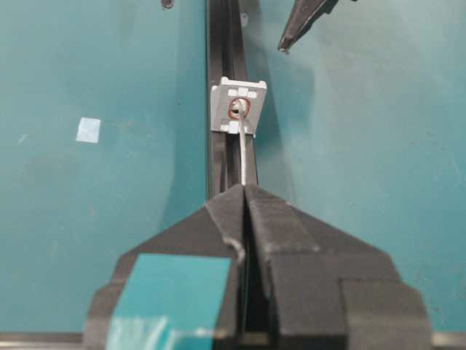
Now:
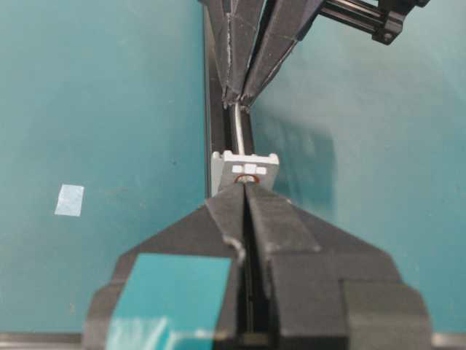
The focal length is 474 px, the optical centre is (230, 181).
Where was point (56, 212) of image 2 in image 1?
[77, 139]
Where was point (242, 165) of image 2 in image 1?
[236, 89]
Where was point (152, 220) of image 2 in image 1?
[158, 147]
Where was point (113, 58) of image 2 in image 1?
[122, 17]
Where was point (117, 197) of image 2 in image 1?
[128, 129]
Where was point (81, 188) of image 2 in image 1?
[98, 121]
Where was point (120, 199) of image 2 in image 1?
[131, 130]
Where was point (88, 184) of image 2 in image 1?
[104, 118]
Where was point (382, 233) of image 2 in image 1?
[356, 164]
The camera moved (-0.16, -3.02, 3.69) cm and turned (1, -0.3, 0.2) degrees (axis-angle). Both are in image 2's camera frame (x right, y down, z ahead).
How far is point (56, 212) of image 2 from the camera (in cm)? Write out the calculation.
Same point in image 1: (77, 139)
Lens distortion: small
Corrected for the turn = (77, 139) rotated by (-1, 0.3, -0.2) degrees = (80, 148)
Disparity in y = 148 − 212 = -64 px
Pixels from centre = 148 − 181 = -33 px
Depth = (focal length × move down − pixels from centre × move ahead) / disparity = (474 × (-3.02) − (-33) × 3.69) / (-64) = (-1431.48 − (-121.77)) / (-64) = -1309.71 / (-64) = 20.5 cm
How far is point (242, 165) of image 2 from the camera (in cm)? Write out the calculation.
Same point in image 1: (236, 89)
Lens distortion: small
Corrected for the turn = (236, 89) rotated by (-1, 0.3, -0.2) degrees = (238, 98)
Disparity in y = 98 − 165 = -67 px
Pixels from centre = 98 − 181 = -83 px
Depth = (focal length × move down − pixels from centre × move ahead) / disparity = (474 × (-3.02) − (-83) × 3.69) / (-67) = (-1431.48 − (-306.27)) / (-67) = -1125.21 / (-67) = 16.8 cm
